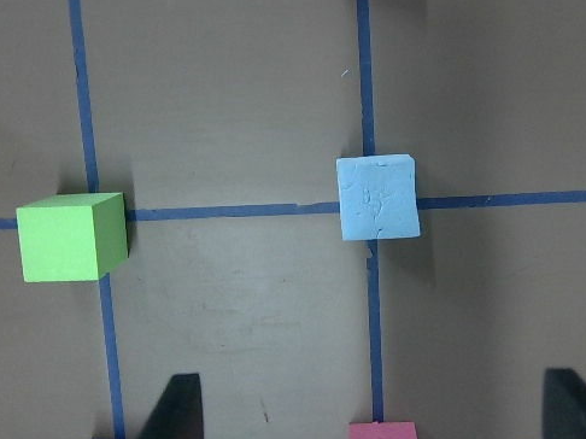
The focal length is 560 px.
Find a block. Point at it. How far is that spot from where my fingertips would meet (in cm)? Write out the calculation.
Where the fingertips would meet: at (368, 383), depth ≈ 16.0 cm
Block: at (71, 234), depth ≈ 43.2 cm
Ahead = object depth - fingertip depth = 43.2 - 16.0 = 27.2 cm
Right of the fingertips ≈ -21.0 cm
Down from the fingertips ≈ -1.6 cm
Total distance = √(ahead² + right² + down²) = √(27.2² + (-21.0)² + (-1.6)²) = 34.4 cm
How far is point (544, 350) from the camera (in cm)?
49.4
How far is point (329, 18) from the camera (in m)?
0.46
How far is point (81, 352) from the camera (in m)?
0.51
